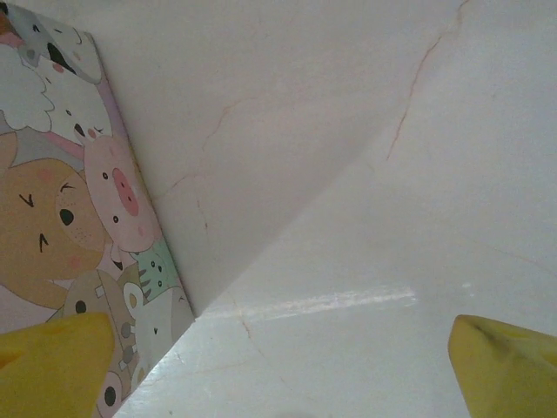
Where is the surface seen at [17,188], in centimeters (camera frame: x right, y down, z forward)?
(-10.1, -0.8, 13.2)

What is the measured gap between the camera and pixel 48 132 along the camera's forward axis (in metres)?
0.15

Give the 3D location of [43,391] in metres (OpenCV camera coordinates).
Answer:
(-0.048, 0.037, 0.069)

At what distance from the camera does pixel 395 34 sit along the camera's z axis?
0.614 feet

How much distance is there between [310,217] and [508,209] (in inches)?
4.42

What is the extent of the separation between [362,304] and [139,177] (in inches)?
6.54

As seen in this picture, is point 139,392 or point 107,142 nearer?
point 107,142

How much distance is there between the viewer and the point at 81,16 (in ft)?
0.73

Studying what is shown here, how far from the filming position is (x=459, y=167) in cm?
19.2

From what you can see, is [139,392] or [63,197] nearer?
[63,197]

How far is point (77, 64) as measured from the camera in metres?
0.19

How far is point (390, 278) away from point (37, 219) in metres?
0.19

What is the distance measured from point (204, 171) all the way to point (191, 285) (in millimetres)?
80

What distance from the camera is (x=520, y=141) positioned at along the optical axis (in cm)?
18.4

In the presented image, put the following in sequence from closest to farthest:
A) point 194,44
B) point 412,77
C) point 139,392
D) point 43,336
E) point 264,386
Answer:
point 43,336 < point 412,77 < point 194,44 < point 264,386 < point 139,392

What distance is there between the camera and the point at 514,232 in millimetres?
192

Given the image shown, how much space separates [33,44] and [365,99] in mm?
176

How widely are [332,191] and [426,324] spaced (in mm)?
102

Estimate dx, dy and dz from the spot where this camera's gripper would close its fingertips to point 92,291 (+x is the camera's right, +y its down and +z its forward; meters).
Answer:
(-0.086, 0.004, 0.062)

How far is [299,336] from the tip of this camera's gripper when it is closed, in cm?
14.6

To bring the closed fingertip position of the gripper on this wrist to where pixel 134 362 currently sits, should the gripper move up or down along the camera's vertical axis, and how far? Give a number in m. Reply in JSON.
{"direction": "down", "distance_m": 0.044}

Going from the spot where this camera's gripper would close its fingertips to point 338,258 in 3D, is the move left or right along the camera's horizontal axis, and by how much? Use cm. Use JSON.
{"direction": "right", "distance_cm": 3.8}

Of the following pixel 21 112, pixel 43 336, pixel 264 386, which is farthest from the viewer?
pixel 264 386

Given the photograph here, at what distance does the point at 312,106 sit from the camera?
0.20 m

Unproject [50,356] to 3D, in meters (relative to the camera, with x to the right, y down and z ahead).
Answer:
(-0.048, 0.031, 0.071)

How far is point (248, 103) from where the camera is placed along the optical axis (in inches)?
8.27

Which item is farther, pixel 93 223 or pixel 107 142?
pixel 107 142
